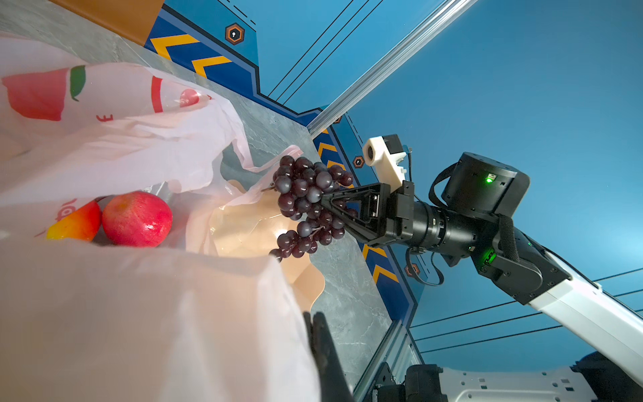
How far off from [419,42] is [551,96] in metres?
0.38

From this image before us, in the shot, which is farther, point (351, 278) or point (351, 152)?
point (351, 152)

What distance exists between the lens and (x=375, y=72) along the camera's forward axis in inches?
30.69

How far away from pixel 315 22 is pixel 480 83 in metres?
0.50

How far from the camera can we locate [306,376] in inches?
2.39

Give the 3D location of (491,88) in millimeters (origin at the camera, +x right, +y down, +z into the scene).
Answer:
(504, -289, 636)

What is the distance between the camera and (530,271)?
24.6 centimetres

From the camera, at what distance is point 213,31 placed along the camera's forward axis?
487 mm

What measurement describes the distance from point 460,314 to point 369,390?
1.235 ft

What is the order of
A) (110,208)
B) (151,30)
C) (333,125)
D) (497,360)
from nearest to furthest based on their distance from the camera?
(110,208), (151,30), (497,360), (333,125)

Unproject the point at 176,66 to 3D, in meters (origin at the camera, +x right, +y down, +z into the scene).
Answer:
(-0.294, -0.264, 0.485)

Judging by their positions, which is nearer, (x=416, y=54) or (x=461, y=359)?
(x=461, y=359)

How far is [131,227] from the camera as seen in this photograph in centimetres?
22.7

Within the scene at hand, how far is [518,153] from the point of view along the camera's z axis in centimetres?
60.2

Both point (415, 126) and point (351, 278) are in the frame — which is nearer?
point (351, 278)

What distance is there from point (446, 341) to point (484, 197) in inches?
24.50

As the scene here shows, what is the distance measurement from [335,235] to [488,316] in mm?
622

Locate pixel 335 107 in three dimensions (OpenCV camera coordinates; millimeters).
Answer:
(84, -325, 866)

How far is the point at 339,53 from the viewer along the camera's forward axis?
673 millimetres

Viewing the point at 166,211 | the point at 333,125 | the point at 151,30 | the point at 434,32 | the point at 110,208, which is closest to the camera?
the point at 110,208

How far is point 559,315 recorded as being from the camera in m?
0.26

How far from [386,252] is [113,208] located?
73.1 centimetres

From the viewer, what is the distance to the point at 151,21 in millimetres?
427
